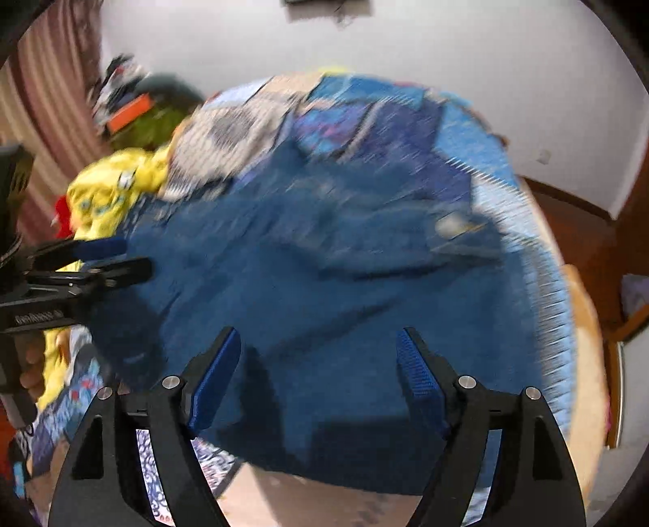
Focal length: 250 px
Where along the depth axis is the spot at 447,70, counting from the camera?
about 31.7 inches

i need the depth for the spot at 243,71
about 42.5 inches

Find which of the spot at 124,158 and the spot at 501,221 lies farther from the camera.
the spot at 124,158

